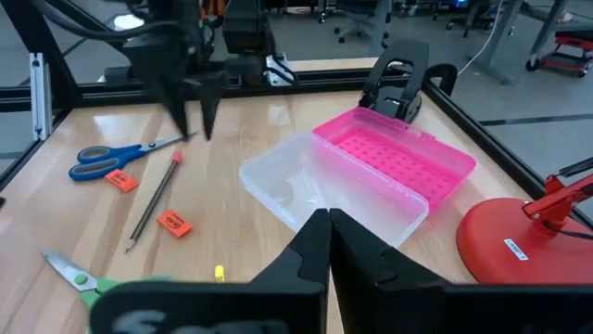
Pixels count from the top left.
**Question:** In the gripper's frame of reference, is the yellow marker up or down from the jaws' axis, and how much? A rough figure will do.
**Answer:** 0.15 meters down

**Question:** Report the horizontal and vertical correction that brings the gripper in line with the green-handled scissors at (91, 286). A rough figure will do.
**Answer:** 0.22 meters to the left and 0.16 meters down

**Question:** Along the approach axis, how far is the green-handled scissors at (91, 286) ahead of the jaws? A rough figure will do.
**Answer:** 0.14 meters

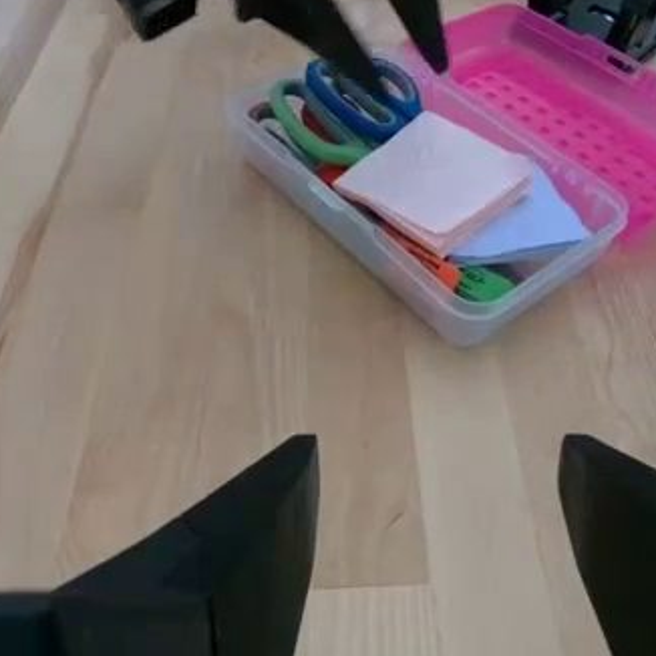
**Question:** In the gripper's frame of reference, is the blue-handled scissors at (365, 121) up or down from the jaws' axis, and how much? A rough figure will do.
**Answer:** 0.05 meters up

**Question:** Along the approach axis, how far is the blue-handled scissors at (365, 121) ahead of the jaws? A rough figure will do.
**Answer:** 0.29 meters

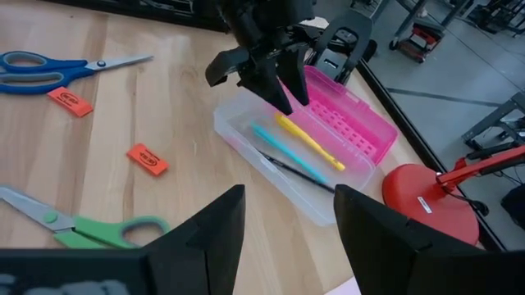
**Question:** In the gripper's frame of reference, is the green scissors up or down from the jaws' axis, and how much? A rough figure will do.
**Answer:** 0.10 meters down

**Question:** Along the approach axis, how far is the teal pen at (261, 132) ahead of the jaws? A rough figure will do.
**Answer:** 0.28 meters

